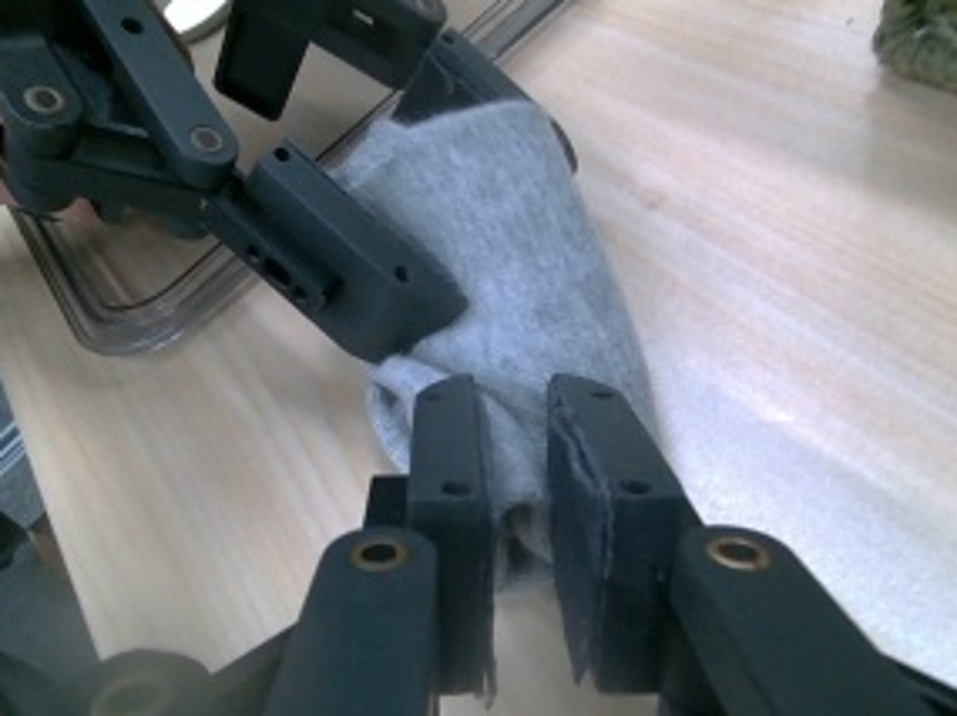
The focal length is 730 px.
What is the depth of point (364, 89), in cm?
21.5
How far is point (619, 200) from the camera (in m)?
0.159
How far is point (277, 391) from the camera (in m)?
0.169
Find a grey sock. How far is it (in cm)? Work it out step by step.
Position in the image: (461, 179)
Endpoints: (466, 113), (533, 555)
Apparent size = √((533 − 466)² + (555 − 113)²) = 447 px
Real size ≈ 6.5 cm
Distance = focal length × real size / apparent size = 730 × 6.5 / 447 = 10.6 cm
